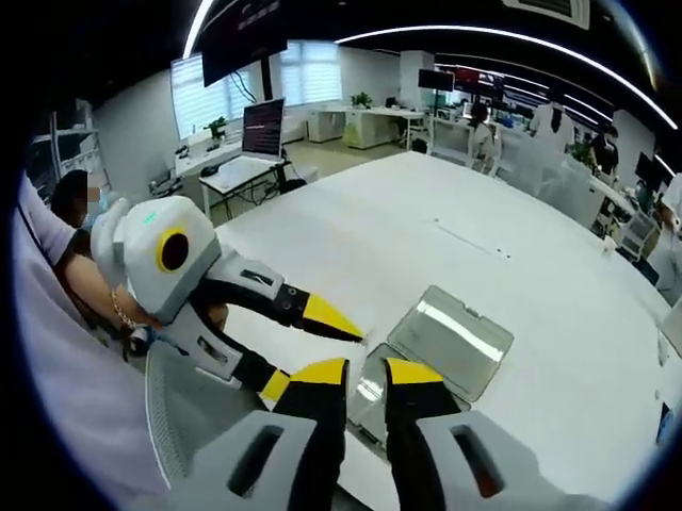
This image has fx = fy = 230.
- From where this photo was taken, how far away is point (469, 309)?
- Approx. 30.9 centimetres
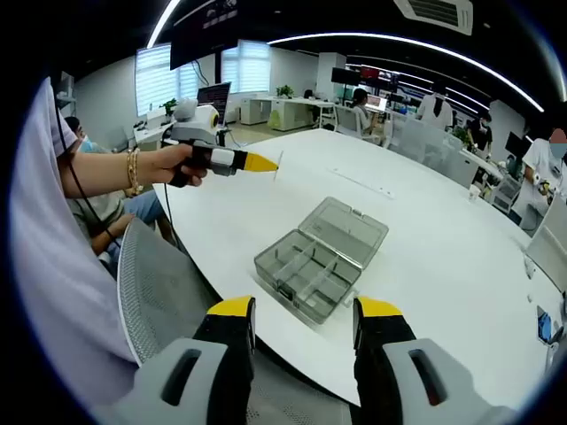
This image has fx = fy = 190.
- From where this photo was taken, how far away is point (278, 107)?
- Approx. 357.8 centimetres
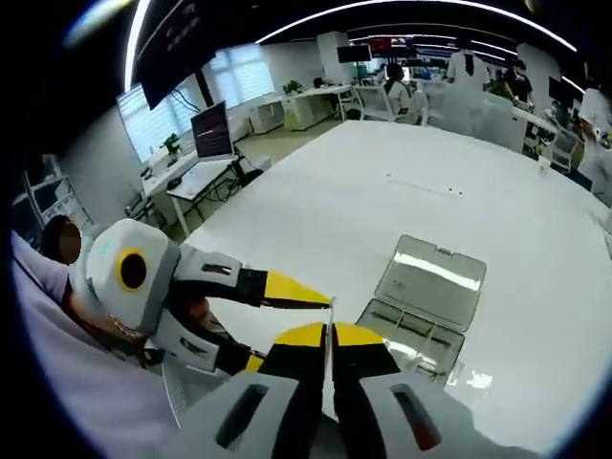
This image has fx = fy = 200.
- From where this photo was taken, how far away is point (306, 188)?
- Approx. 63.5 centimetres
